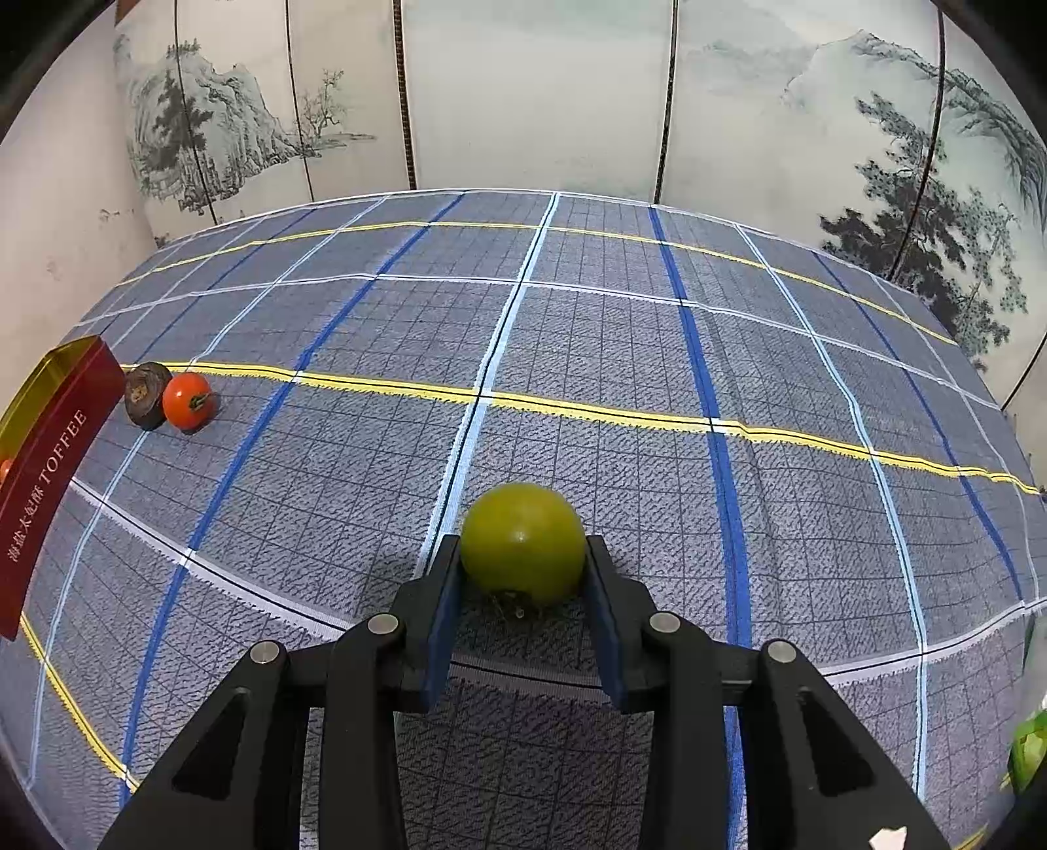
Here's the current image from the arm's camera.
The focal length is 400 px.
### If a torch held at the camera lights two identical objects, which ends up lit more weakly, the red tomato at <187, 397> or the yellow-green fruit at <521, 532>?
the red tomato

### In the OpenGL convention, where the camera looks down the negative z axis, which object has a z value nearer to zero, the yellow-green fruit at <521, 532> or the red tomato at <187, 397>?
the yellow-green fruit

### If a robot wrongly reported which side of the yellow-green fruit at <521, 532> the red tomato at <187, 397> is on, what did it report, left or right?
right

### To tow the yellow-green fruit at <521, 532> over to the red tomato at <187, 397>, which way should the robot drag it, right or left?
left

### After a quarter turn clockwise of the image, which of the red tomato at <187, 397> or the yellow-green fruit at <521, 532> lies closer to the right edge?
the red tomato

